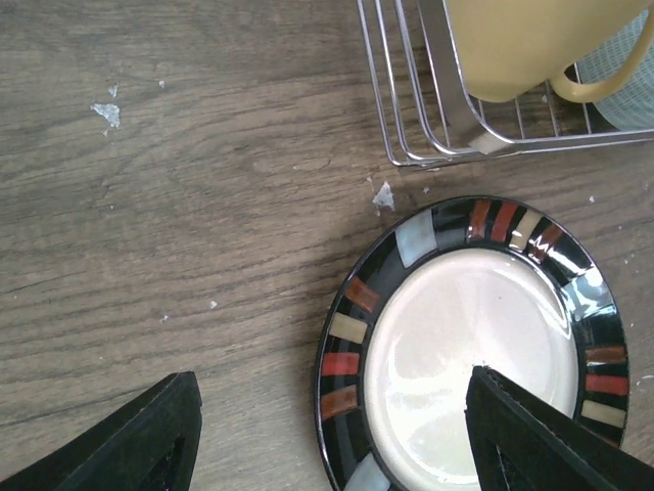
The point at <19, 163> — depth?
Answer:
I'd estimate 7.8 inches.
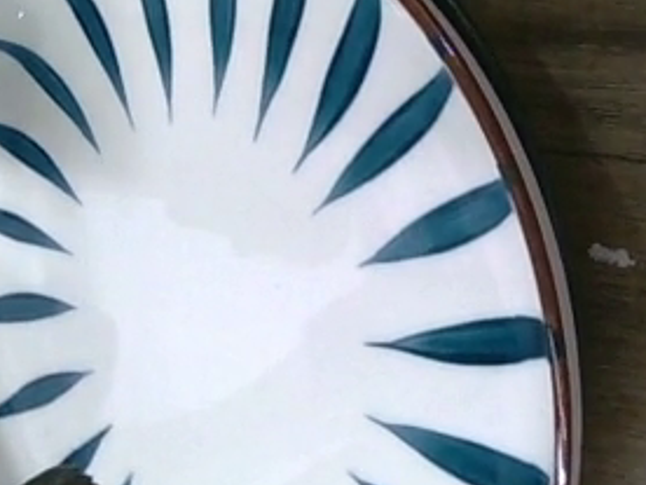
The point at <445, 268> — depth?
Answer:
I'd estimate 6.5 inches.
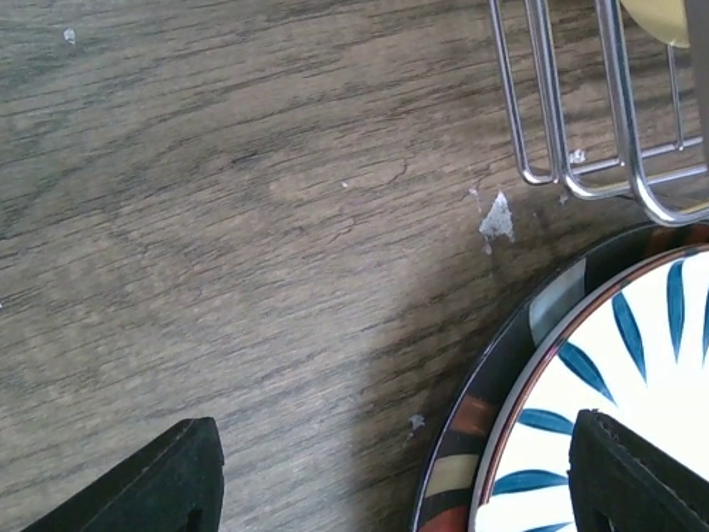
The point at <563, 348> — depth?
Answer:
I'd estimate 7.4 inches.
